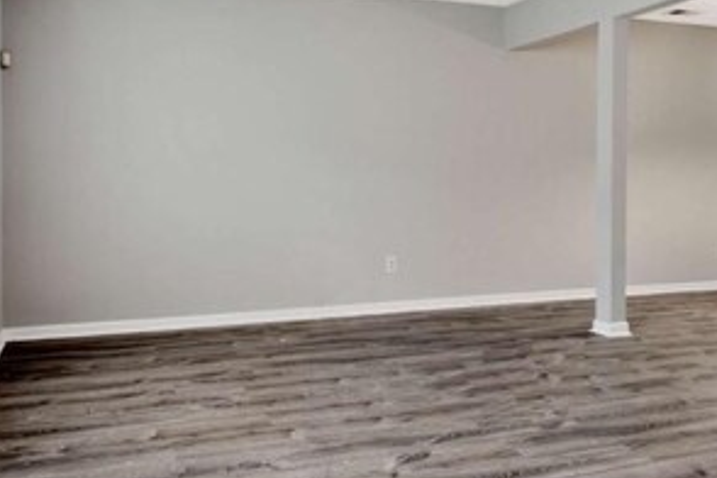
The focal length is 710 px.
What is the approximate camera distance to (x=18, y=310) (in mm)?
4830

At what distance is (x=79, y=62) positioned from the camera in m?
4.85

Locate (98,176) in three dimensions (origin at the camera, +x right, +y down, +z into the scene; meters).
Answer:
(-1.79, -0.43, 4.95)

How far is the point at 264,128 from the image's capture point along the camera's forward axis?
5.30m

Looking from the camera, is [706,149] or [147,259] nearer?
[147,259]

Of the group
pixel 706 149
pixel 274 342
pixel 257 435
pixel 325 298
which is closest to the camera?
pixel 257 435

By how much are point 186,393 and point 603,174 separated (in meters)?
3.15

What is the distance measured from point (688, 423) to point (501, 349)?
4.80ft

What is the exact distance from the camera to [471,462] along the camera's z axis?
274 centimetres

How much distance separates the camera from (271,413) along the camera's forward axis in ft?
11.0

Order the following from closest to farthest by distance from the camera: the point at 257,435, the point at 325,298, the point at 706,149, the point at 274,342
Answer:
the point at 257,435, the point at 274,342, the point at 325,298, the point at 706,149

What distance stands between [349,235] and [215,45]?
1.74m

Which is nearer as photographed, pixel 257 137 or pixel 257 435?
pixel 257 435

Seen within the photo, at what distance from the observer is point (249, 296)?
5.35 metres

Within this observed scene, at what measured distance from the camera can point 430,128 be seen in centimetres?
579

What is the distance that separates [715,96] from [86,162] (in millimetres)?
5681

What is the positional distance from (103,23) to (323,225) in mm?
2113

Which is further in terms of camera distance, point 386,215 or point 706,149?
point 706,149

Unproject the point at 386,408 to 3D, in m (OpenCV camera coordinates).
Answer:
(0.14, 0.79, 3.39)

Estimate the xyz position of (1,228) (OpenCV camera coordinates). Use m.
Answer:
(-2.30, -0.08, 4.65)

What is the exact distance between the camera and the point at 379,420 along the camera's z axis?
322cm

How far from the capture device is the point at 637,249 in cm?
655

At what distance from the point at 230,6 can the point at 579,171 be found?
3.30 m
